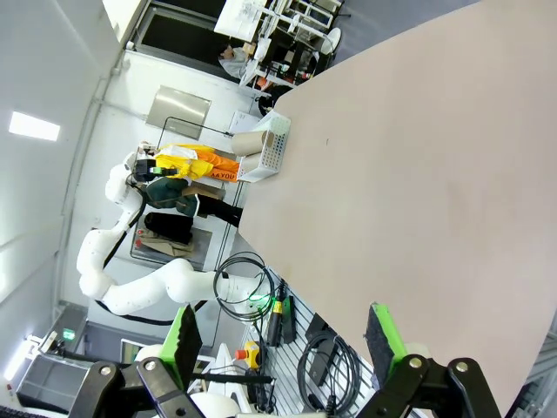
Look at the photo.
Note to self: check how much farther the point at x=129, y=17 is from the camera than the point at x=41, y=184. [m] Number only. 0.79
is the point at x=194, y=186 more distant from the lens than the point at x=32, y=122 Yes.
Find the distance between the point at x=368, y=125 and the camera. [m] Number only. 0.59
